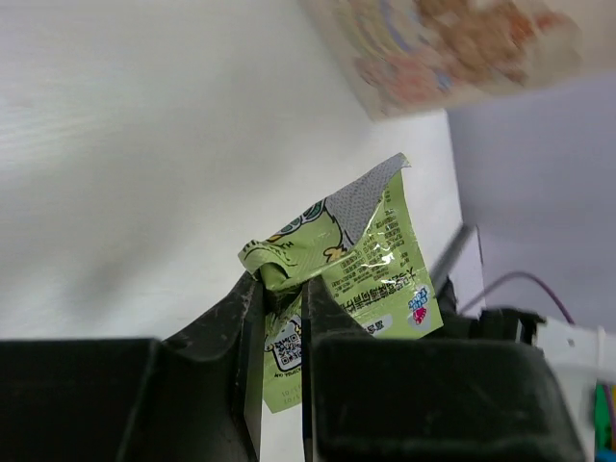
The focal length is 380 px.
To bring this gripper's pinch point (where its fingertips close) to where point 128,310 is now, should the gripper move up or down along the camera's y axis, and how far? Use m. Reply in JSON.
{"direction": "down", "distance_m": 0.028}

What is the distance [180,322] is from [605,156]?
0.700 meters

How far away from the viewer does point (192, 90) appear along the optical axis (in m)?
0.256

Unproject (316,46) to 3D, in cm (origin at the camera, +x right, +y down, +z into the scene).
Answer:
(1.5, -18.1, 36.2)

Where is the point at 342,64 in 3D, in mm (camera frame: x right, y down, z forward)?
(43, -177, 390)

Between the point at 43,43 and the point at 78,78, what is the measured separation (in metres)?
0.020

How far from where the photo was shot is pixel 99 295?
8.29 inches

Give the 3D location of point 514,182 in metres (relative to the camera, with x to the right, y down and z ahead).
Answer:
(0.398, -0.097, 0.699)

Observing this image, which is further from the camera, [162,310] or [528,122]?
[528,122]

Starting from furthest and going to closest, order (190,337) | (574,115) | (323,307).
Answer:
(574,115) → (323,307) → (190,337)

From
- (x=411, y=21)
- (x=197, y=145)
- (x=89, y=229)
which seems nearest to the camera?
(x=89, y=229)

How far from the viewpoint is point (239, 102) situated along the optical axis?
289 millimetres

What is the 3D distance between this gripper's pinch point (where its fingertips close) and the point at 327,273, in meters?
0.020

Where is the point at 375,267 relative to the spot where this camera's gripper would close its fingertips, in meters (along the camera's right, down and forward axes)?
(0.038, -0.002, 0.017)

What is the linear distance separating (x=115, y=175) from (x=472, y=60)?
0.305m

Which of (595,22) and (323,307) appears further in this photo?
(595,22)

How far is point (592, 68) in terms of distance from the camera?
0.300 m

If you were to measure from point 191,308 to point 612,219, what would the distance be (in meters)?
0.725

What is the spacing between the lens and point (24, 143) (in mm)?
183

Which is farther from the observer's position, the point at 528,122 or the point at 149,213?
the point at 528,122

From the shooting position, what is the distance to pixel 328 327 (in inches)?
3.41

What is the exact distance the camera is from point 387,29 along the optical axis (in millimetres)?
335

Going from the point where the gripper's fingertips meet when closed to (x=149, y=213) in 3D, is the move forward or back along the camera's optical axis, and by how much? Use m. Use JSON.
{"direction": "forward", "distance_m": 0.084}

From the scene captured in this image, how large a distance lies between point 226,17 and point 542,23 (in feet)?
0.782

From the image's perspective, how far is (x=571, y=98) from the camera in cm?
59.5

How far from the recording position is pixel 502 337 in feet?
1.661

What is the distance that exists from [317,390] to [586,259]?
84.8 cm
